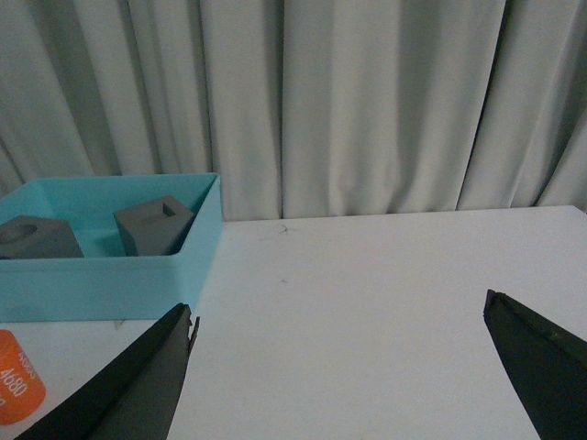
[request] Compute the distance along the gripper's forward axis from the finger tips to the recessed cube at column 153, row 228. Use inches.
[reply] 13.6 inches
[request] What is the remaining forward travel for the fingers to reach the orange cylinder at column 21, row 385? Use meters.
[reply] 0.141 meters
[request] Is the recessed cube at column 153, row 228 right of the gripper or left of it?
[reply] Left
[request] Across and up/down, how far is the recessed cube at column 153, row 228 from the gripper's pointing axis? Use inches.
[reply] 7.8 inches left, then 7.1 inches down
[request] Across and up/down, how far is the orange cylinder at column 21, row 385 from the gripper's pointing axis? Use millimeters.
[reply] 264 millimeters left, then 231 millimeters down
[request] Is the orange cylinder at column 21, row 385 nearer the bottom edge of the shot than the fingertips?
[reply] Yes
